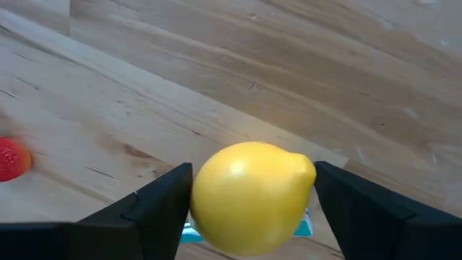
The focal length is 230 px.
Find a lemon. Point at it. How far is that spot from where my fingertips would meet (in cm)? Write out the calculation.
Where the fingertips would meet: pixel (258, 169), depth ≈ 10.9 cm
Lemon: pixel (250, 188), depth ≈ 7.8 cm
Forward = object depth - fingertip depth = 7.8 - 10.9 = -3.1 cm
Right of the fingertips ≈ -0.5 cm
Down from the fingertips ≈ 0.1 cm
Distance = √(forward² + right² + down²) = √((-3.1)² + (-0.5)² + 0.1²) = 3.1 cm
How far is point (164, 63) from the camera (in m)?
0.102
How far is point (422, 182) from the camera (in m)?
0.097
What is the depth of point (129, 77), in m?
0.108
